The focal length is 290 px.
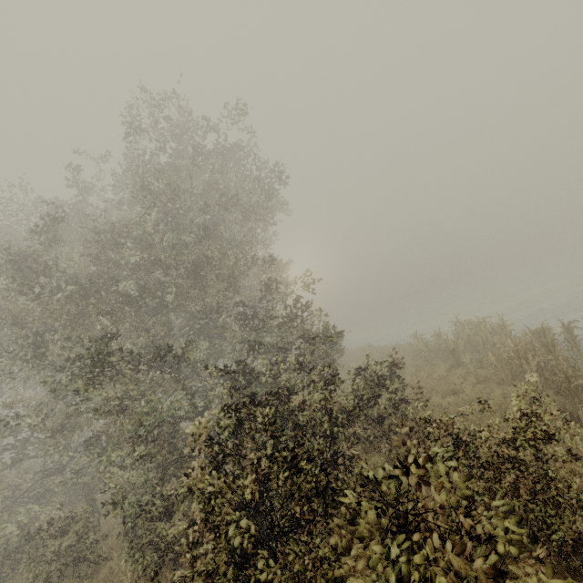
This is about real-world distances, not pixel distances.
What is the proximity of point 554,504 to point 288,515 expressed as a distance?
15.4ft

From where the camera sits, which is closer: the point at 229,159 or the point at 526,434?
the point at 526,434

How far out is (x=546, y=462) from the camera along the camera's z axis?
500 centimetres

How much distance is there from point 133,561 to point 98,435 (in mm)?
4017

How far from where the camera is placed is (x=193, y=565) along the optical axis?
17.7 ft

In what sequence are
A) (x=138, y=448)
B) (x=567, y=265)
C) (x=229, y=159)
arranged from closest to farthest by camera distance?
(x=138, y=448) < (x=229, y=159) < (x=567, y=265)

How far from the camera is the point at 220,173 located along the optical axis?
452 inches

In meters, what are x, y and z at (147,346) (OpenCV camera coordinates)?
(-5.07, 1.93, 10.23)

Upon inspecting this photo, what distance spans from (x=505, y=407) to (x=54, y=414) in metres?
18.0

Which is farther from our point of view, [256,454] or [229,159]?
[229,159]

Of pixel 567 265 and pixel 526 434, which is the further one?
pixel 567 265

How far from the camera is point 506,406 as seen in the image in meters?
10.0

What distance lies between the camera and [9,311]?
9.00 metres

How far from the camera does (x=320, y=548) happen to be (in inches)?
180

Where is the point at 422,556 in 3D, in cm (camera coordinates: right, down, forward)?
(138, 280, 309)

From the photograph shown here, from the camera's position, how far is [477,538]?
139 inches

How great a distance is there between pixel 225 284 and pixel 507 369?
12377 millimetres

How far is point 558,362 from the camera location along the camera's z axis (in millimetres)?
9992

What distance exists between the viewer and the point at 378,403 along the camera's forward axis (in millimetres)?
9586

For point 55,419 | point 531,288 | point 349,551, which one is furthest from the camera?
point 531,288
